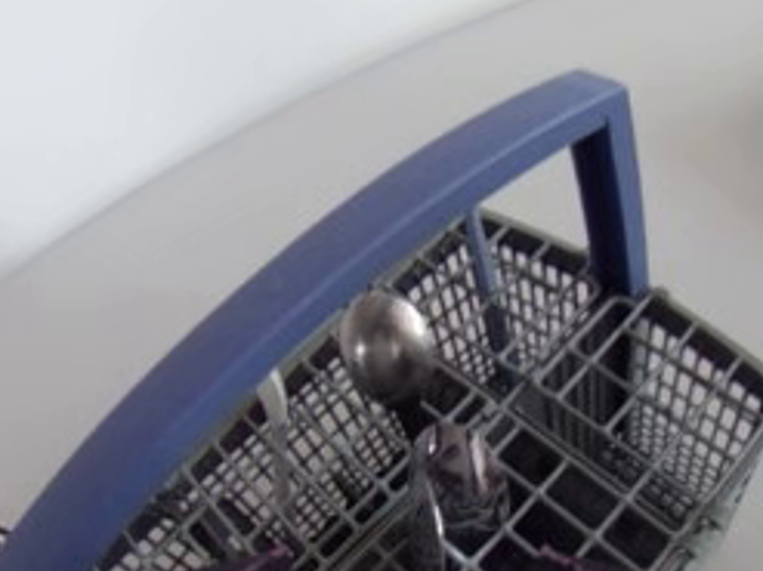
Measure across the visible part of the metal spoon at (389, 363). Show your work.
Physical size: about 2.7 cm
Opposite edges: (362, 390), (424, 329)
Size in pixels = sqrt((424 - 362)^2 + (390 - 329)^2) = 87 px
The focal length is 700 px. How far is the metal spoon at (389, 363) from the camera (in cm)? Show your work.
Depth = focal length * physical size / size in pixels = 700 * 2.7 / 87 = 21.7 cm
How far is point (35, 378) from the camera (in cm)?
46.1
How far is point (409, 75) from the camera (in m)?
0.557
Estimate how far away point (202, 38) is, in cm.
50.4
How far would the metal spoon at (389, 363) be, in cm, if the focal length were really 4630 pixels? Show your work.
Depth = focal length * physical size / size in pixels = 4630 * 2.7 / 87 = 143.7 cm
